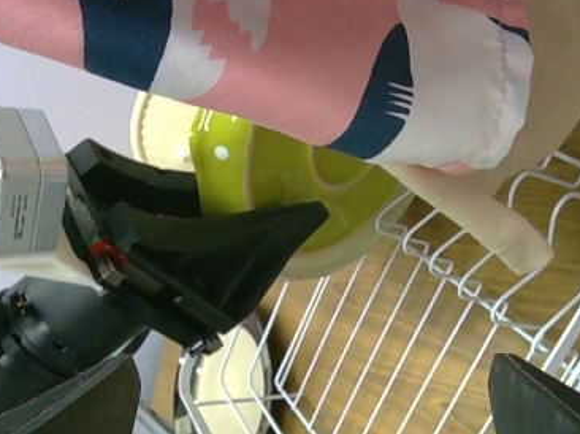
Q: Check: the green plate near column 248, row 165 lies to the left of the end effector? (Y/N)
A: Y
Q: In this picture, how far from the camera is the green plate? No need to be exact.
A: 294 mm
